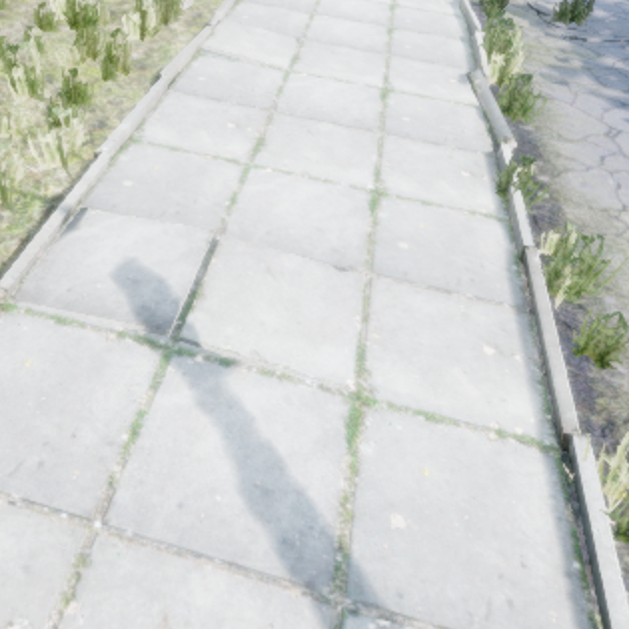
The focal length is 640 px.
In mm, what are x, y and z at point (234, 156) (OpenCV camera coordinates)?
(-640, -1268, 4937)

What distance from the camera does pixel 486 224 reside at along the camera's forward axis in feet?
16.0

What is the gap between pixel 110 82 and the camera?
18.0 ft

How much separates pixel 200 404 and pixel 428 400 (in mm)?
1184

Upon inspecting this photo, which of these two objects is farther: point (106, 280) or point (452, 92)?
point (452, 92)

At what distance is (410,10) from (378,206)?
505 centimetres

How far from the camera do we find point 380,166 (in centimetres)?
522

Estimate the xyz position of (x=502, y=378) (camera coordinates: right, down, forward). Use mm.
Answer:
(995, 306, 3783)

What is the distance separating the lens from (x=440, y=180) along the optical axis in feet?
17.1

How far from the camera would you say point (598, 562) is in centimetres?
298

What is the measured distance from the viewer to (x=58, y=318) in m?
3.42

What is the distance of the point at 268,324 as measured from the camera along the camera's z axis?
3667mm

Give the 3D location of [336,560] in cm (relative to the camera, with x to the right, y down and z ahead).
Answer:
(6, 96, 287)

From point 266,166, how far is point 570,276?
7.35 feet

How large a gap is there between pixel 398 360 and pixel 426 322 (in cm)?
39

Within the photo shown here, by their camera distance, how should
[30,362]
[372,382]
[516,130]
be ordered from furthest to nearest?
[516,130] > [372,382] > [30,362]

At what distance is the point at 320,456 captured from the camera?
319 centimetres

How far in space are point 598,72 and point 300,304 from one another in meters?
5.87

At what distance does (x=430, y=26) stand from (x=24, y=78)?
5375mm

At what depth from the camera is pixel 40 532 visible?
2652 millimetres

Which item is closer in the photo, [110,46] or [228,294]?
[228,294]

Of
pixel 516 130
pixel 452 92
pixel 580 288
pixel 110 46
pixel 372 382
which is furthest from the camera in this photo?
pixel 452 92
